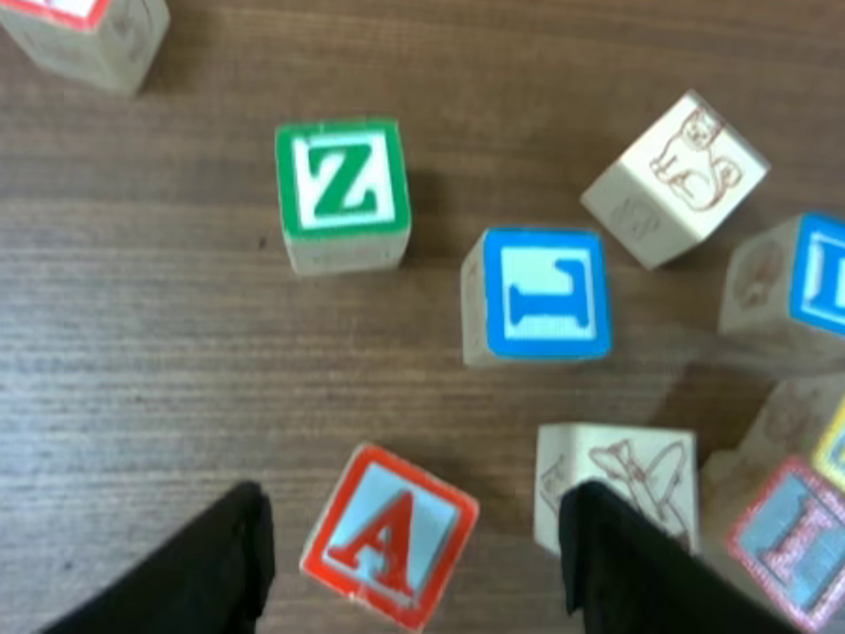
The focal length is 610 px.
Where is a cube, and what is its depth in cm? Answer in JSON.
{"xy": [674, 185], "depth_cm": 15.7}
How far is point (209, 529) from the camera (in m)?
0.075
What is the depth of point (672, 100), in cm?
20.0
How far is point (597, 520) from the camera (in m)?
0.083
